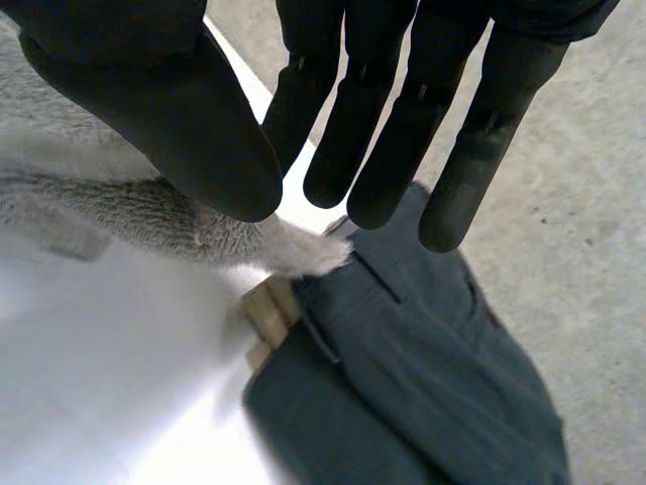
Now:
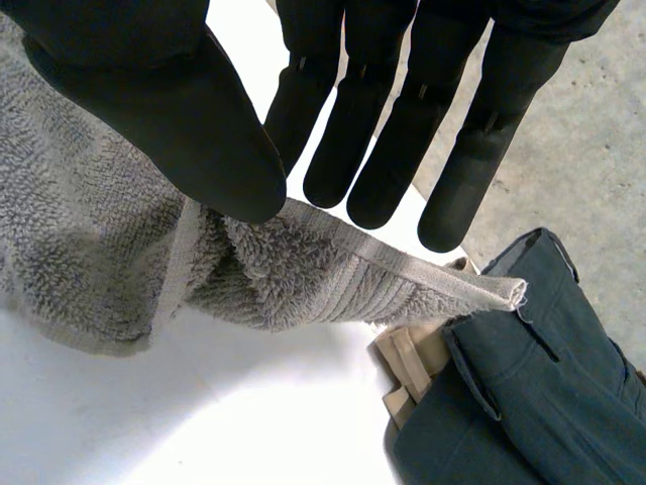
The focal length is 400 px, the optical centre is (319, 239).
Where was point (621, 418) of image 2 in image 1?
[452, 350]
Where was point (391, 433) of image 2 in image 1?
[251, 388]
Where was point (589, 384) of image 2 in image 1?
[428, 322]
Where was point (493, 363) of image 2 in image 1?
[329, 307]
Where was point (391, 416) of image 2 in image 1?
[252, 373]
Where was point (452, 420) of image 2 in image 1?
[301, 367]
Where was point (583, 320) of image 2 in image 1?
[440, 266]
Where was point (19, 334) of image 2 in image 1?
out of view
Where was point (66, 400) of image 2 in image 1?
out of view
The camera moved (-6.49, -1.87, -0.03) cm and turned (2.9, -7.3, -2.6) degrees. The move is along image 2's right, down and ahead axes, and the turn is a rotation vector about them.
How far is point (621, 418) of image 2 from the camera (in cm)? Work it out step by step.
Same point in image 1: (452, 350)
Lens distortion: small
With the camera's turn undone = (452, 350) rotated by (-2.9, 7.3, 2.6) degrees = (508, 386)
Parallax in x = 508 - 621 = -113 px
Pixels from centre = 508 - 319 = 189 px
Depth = (focal length × move right - pixels from centre × move ahead) / parallax = (400 × (-6.49) - 189 × (-0.03)) / (-113) = (-2596 - (-5.67)) / (-113) = -2590.33 / (-113) = 22.9 cm
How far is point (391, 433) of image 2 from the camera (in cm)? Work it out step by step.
Same point in image 1: (251, 388)
Lens distortion: small
With the camera's turn undone = (251, 388) rotated by (-2.9, 7.3, 2.6) degrees = (295, 407)
Parallax in x = 295 - 391 = -96 px
Pixels from centre = 295 - 319 = -24 px
Depth = (focal length × move right - pixels from centre × move ahead) / parallax = (400 × (-6.49) - (-24) × (-0.03)) / (-96) = (-2596 - 0.72) / (-96) = -2596.72 / (-96) = 27.0 cm
